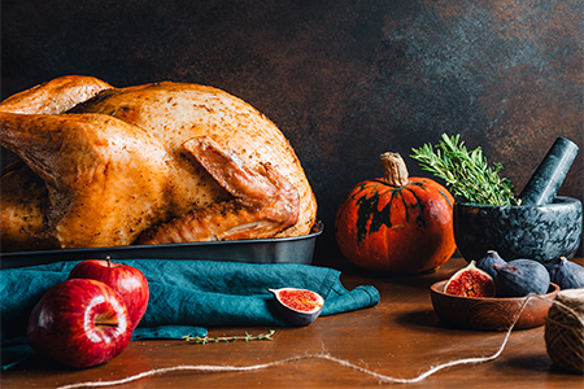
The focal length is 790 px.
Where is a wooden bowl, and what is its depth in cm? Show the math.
Position in the image: (491, 310)
Edges: (434, 307), (547, 311)
Span in pixels = √((547 − 434)² + (311 − 307)²) = 113 px
True span ≈ 9.7 cm
Distance from the camera = focal length × true span ÷ span in pixels = 790 × 9.7 ÷ 113 = 67.8 cm
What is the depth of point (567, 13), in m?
0.990
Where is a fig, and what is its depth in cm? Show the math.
Position in the image: (299, 305)
Edges: (269, 289), (319, 311)
Span in pixels = √((319 − 269)² + (311 − 289)²) = 55 px
True span ≈ 5.0 cm
Distance from the camera = focal length × true span ÷ span in pixels = 790 × 5.0 ÷ 55 = 71.8 cm
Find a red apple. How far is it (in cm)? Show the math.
Position in the image: (79, 323)
Edges: (29, 324), (129, 322)
Span in pixels = √((129 − 29)² + (324 − 322)²) = 100 px
True span ≈ 7.7 cm
Distance from the camera = focal length × true span ÷ span in pixels = 790 × 7.7 ÷ 100 = 60.8 cm
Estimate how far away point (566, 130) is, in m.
1.004
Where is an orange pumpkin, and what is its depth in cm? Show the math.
Position in the image: (396, 222)
Edges: (335, 221), (452, 224)
Span in pixels = √((452 − 335)² + (224 − 221)²) = 117 px
True span ≈ 13.0 cm
Distance from the camera = focal length × true span ÷ span in pixels = 790 × 13.0 ÷ 117 = 87.8 cm
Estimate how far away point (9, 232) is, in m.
0.764
